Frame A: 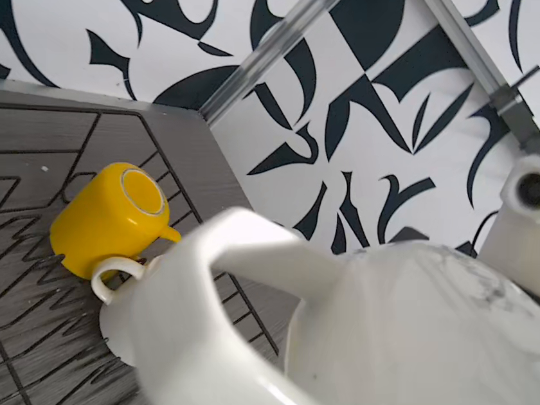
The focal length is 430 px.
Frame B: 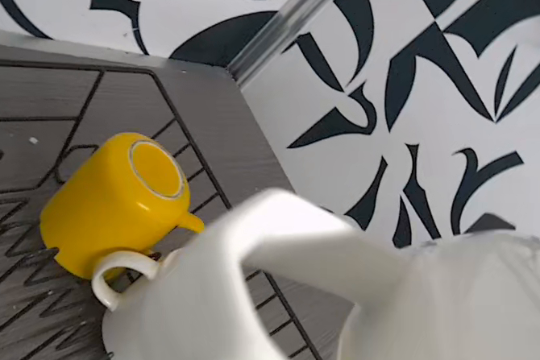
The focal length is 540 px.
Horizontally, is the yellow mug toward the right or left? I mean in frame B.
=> left
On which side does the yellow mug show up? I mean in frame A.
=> left
